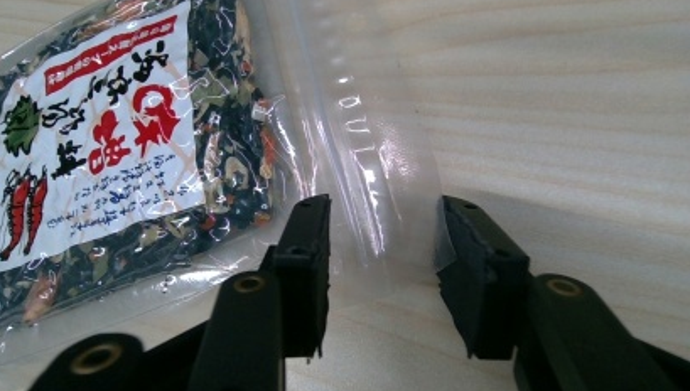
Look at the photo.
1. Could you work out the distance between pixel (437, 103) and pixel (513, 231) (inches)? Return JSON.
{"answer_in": 1.9}
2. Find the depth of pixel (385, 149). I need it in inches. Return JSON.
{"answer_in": 4.8}
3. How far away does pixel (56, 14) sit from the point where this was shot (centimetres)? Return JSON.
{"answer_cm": 21.7}
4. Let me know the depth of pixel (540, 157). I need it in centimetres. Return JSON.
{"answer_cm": 11.0}
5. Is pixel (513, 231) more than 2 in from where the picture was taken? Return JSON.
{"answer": true}
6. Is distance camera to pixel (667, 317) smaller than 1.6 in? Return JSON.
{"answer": false}
